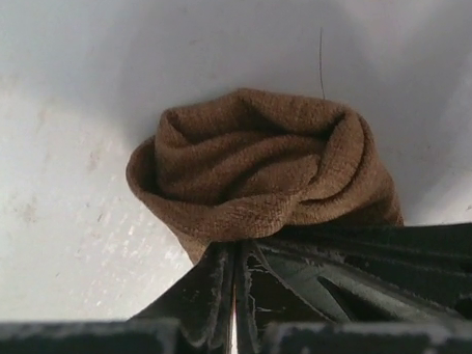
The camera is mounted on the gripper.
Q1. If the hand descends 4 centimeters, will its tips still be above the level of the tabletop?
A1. no

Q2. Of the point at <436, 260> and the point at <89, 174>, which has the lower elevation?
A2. the point at <89, 174>

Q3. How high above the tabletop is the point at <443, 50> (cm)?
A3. about 0.0 centimeters

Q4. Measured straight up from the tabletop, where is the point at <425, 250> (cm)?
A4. about 4.6 centimeters

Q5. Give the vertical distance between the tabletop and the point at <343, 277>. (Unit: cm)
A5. about 4.5 centimeters

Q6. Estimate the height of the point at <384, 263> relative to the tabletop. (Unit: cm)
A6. about 4.6 centimeters

